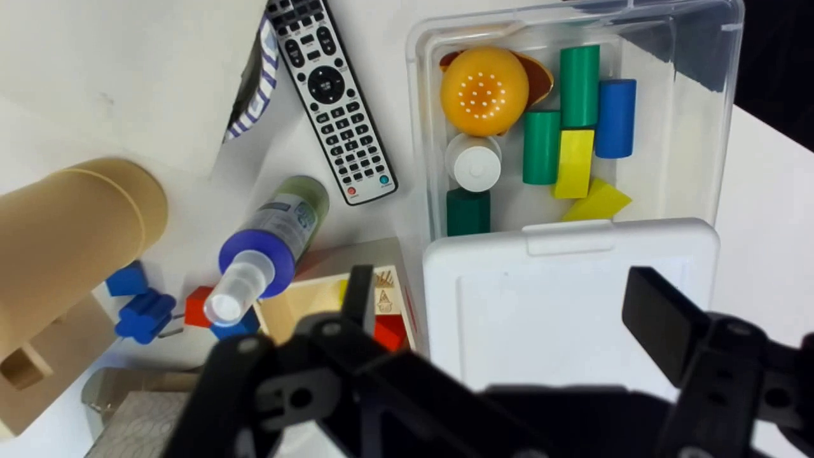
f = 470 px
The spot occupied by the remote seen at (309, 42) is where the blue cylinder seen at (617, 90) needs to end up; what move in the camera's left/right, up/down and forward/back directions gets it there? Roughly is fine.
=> 24 cm left / 4 cm up / 0 cm back
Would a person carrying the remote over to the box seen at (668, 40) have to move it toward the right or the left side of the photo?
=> Right
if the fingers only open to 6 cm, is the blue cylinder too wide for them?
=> No
